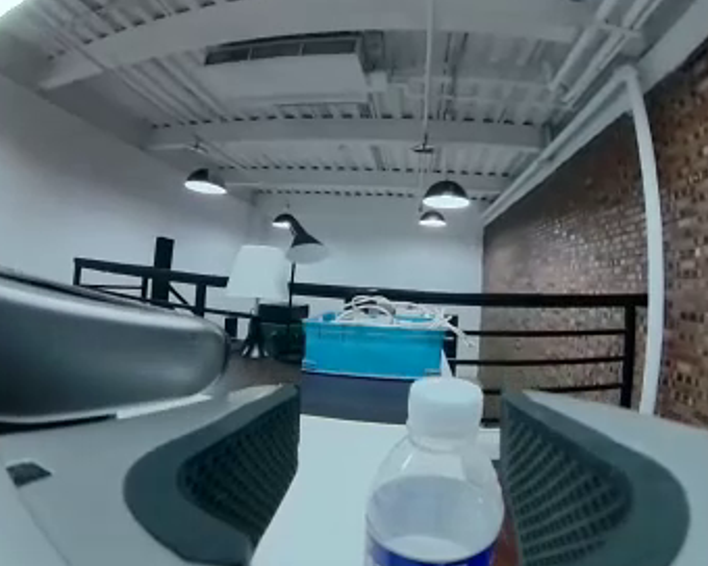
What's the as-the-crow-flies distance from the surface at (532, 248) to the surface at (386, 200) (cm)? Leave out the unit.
264.6
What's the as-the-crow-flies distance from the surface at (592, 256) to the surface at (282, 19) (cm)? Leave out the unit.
300.4
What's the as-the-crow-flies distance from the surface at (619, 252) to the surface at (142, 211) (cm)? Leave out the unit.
537.6
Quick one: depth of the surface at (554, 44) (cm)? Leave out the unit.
165.4
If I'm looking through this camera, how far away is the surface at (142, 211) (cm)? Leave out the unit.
396.9
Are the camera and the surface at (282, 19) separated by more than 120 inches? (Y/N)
N
